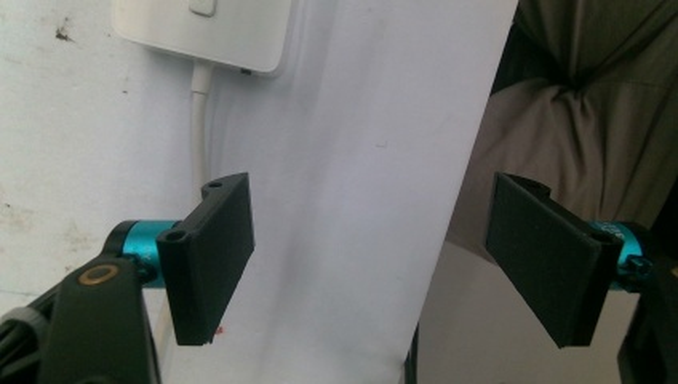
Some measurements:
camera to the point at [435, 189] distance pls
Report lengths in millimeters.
235

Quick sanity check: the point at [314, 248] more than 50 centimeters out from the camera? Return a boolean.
false

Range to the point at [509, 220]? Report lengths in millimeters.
105

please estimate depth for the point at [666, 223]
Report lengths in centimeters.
34.6

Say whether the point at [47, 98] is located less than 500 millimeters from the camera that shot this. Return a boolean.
true

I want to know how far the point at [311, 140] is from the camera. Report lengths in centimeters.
22.1

